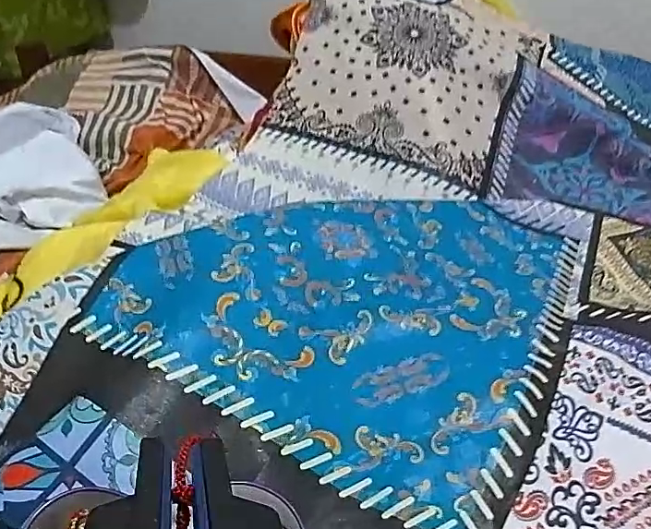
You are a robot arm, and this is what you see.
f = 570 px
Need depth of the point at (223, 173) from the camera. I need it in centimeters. Approximately 51.5 centimeters.
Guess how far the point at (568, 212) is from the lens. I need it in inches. Its depth is about 16.1 inches.
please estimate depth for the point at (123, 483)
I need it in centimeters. It's roughly 20.9 centimeters from the lens.
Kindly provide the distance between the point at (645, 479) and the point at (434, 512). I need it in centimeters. The distance is about 10.3 centimeters.
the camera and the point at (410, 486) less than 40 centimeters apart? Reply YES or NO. YES
